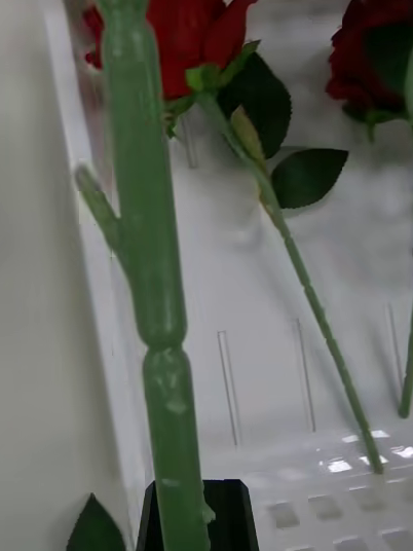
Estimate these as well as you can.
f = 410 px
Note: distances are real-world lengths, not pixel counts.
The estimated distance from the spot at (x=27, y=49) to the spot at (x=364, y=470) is 34.6 cm.
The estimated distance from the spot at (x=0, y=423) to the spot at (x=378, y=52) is 30.4 cm.
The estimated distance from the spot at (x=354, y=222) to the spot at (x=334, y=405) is 11.7 cm.
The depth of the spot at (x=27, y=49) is 25.9 cm.
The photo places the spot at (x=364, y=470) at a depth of 25.5 cm.
